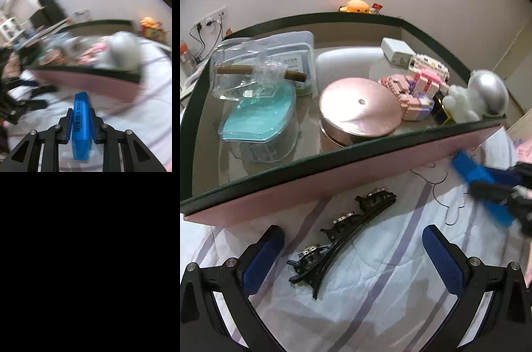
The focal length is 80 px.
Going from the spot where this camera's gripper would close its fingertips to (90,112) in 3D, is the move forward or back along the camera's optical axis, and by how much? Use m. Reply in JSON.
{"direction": "back", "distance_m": 0.027}

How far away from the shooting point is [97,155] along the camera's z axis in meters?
0.072

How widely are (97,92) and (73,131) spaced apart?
6.0 centimetres

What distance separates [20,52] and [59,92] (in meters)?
2.154

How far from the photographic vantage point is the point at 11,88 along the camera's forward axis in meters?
0.121

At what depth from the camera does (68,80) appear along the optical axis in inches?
4.56

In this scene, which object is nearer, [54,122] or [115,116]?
[115,116]

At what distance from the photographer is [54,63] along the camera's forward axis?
119mm

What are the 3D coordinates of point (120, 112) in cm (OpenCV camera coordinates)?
(4.6, 3.4, 9.5)

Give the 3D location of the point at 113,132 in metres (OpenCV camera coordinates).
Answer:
(0.026, 0.043, 0.064)

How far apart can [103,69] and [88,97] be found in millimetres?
61

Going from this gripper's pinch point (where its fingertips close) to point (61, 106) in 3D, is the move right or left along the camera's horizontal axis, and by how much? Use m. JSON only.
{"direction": "left", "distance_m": 0.033}

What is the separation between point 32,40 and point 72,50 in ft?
4.538

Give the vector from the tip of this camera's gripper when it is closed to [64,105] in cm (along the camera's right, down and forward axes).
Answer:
(-2.7, -1.3, 0.1)

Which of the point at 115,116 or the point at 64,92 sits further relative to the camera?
the point at 64,92

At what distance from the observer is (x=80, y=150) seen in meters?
0.073

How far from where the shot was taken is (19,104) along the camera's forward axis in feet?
0.272

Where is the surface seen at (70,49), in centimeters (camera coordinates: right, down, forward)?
(-3.2, -7.6, 15.6)

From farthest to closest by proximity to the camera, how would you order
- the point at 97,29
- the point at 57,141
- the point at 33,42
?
the point at 33,42
the point at 97,29
the point at 57,141

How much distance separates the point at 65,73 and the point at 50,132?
2.72 inches

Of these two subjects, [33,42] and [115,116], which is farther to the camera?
[33,42]

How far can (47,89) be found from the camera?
0.507ft

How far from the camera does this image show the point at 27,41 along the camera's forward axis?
1.142 m

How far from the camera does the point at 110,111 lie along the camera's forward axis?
0.101m

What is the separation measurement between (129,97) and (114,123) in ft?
0.121

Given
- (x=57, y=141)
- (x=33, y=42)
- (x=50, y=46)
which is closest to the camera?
(x=57, y=141)

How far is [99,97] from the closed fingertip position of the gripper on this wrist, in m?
0.040
